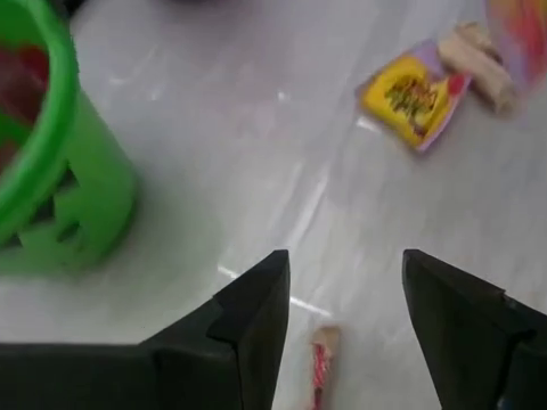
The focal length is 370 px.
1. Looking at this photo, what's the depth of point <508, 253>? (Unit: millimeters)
approx. 246 mm
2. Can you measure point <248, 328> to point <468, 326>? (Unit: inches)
approx. 1.6 in
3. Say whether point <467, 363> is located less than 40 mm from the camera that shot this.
no
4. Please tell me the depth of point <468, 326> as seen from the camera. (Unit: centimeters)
approx. 6.6 cm
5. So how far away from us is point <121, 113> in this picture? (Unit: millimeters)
approx. 326 mm
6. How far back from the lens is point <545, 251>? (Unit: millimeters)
approx. 243 mm
